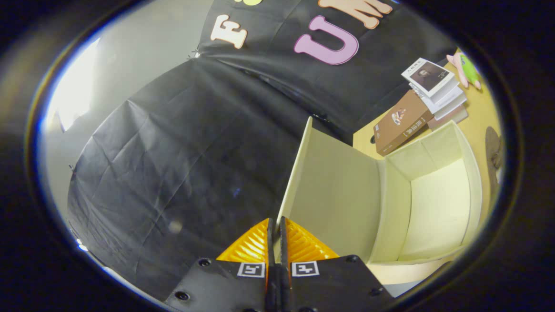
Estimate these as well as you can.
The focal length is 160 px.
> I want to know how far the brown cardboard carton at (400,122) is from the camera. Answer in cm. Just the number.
42.1
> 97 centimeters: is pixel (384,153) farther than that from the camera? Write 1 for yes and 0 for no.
0
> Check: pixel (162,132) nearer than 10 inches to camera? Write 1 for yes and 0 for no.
0
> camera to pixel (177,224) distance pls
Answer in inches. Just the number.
18.6
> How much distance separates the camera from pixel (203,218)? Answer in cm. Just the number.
51.8
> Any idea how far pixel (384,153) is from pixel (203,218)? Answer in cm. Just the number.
77.0
